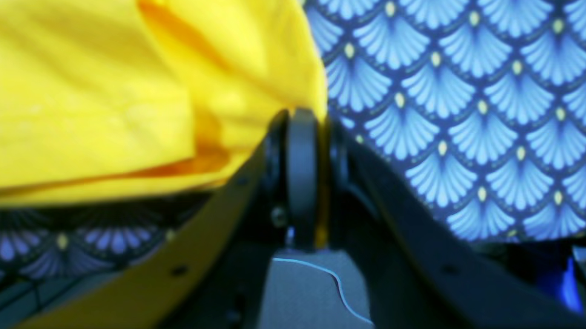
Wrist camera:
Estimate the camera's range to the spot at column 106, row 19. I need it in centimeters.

11.3

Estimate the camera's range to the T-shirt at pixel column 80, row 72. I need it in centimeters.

11.8

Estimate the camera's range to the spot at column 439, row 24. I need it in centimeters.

13.9

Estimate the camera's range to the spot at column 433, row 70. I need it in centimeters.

14.0

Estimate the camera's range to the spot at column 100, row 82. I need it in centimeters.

11.9

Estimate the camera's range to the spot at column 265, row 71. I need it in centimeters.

11.8

